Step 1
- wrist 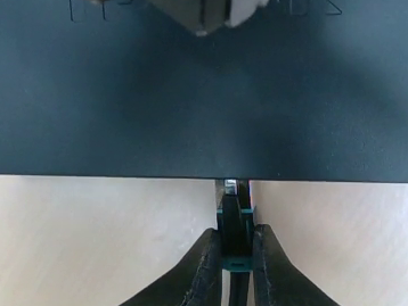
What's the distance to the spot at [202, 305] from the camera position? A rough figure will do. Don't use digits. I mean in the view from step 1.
Eighty-one millimetres
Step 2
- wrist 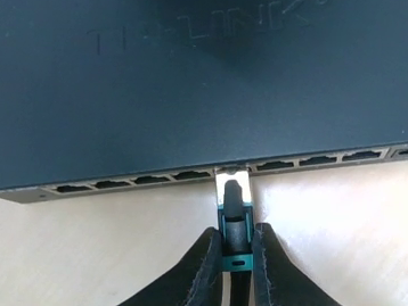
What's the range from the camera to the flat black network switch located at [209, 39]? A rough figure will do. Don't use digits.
One hundred fifty millimetres
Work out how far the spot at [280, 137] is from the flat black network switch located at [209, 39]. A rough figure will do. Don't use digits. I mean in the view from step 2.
Forty-one millimetres
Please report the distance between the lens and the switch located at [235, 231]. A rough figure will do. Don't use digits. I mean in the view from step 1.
One hundred thirty-nine millimetres
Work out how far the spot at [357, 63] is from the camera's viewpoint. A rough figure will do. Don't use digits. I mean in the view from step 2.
One hundred thirty-seven millimetres
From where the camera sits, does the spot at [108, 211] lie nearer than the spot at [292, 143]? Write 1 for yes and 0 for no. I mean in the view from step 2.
0
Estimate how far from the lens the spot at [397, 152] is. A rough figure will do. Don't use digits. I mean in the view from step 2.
One hundred thirty-six millimetres
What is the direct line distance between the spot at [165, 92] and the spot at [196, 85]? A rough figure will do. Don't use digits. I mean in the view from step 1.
Nine millimetres
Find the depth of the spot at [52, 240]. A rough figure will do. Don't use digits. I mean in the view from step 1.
One hundred sixty-four millimetres
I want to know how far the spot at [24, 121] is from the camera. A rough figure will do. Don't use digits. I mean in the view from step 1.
One hundred thirty-four millimetres
